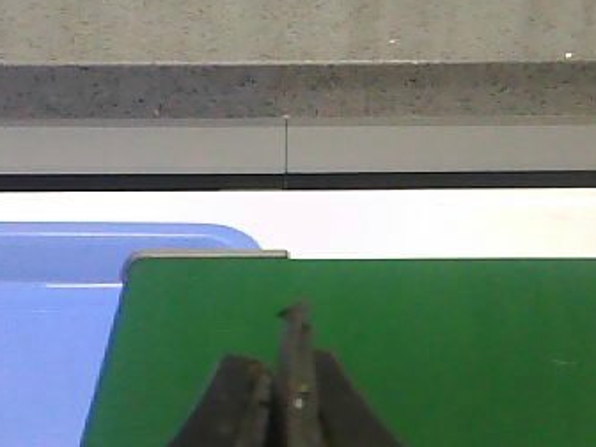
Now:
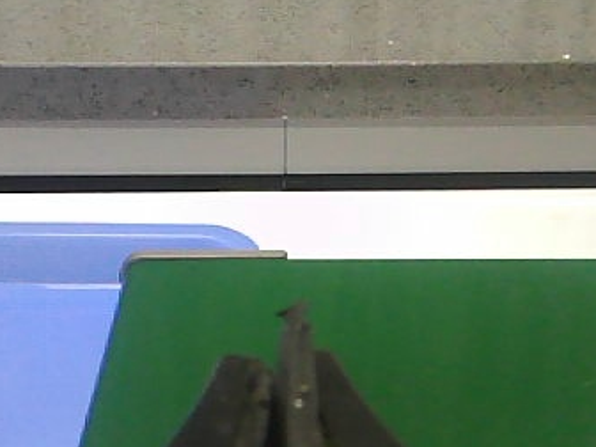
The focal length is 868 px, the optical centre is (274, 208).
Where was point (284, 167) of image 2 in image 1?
[285, 166]
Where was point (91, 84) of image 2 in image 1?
[92, 83]
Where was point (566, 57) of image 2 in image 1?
[569, 56]
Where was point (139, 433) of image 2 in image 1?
[139, 433]
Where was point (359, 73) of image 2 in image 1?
[360, 72]
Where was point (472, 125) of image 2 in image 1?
[474, 124]
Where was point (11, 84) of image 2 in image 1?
[12, 83]
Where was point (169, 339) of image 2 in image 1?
[170, 339]
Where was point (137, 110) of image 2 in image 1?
[138, 109]
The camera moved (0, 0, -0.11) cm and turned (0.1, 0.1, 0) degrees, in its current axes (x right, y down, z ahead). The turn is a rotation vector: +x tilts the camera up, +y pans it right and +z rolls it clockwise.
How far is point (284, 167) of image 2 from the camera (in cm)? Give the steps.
Same point in image 1: (285, 166)
Lens distortion: small
With the camera's turn undone = (285, 166) rotated by (-0.1, -0.1, 0) degrees = (283, 168)
Disparity in x = 283 - 284 = -1 px, too small to triangulate
Depth ~ 58.9 cm
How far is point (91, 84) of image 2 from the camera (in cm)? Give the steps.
Same point in image 1: (92, 83)
Lens distortion: small
With the camera's turn undone = (92, 83) rotated by (-0.1, -0.1, 0) degrees = (90, 85)
Disparity in x = 90 - 91 = -1 px, too small to triangulate
Depth ~ 55.4 cm
